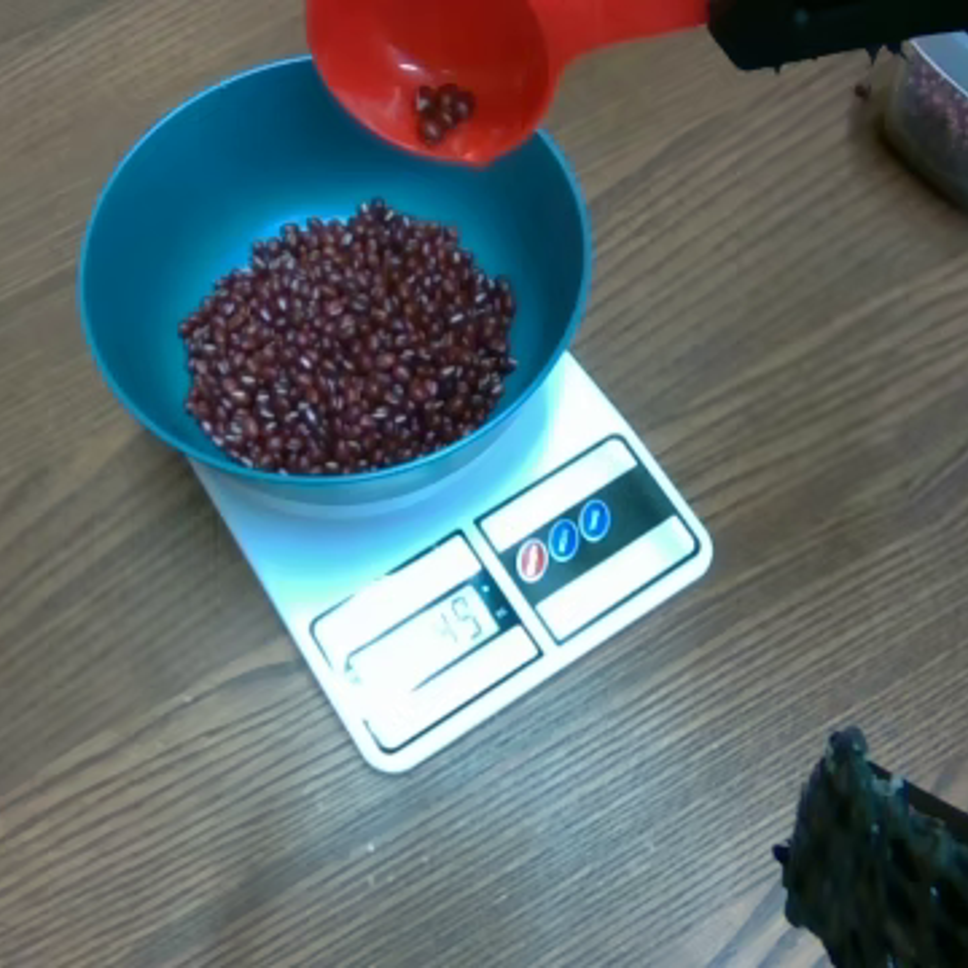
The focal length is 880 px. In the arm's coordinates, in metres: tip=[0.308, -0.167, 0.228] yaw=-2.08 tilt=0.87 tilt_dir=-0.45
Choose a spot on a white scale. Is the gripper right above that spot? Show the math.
White scale: pixel (450, 590)
Going straight down, the gripper lands at: (430, 848)
Offset right in the picture: about 0.009 m
Offset up in the picture: about 0.089 m
Picture right, in the arm's axes = (cos(yaw), sin(yaw)) = (cos(-2.08), sin(-2.08)) = (-0.487, -0.873)
Picture up, in the arm's axes = (-sin(yaw), cos(yaw)) = (0.873, -0.487)
Move = offset right * picture right + offset up * picture up = 0.009 * (-0.487, -0.873) + 0.089 * (0.873, -0.487) = (0.073, -0.051) m
Target = tip + move = (0.308, -0.167) + (0.073, -0.051) = (0.381, -0.218) m
Distance to move = sqrt(0.073^2 + (-0.051)^2) = 0.089 m
Lined up (within 0.02 m)? 0.089 >= 0.02, so no
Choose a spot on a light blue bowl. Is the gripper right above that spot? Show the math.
Light blue bowl: pixel (259, 159)
Going straight down, the gripper lands at: (430, 848)
Offset right in the picture: about -0.064 m
Offset up in the picture: about 0.245 m
Picture right, in the arm's axes = (cos(yaw), sin(yaw)) = (cos(-2.08), sin(-2.08)) = (-0.487, -0.873)
Picture up, in the arm's axes = (-sin(yaw), cos(yaw)) = (0.873, -0.487)
Move = offset right * picture right + offset up * picture up = -0.064 * (-0.487, -0.873) + 0.245 * (0.873, -0.487) = (0.245, -0.063) m
Target = tip + move = (0.308, -0.167) + (0.245, -0.063) = (0.553, -0.230) m
Distance to move = sqrt(0.245^2 + (-0.063)^2) = 0.253 m
Lined up (within 0.02 m)? 0.253 >= 0.02, so no
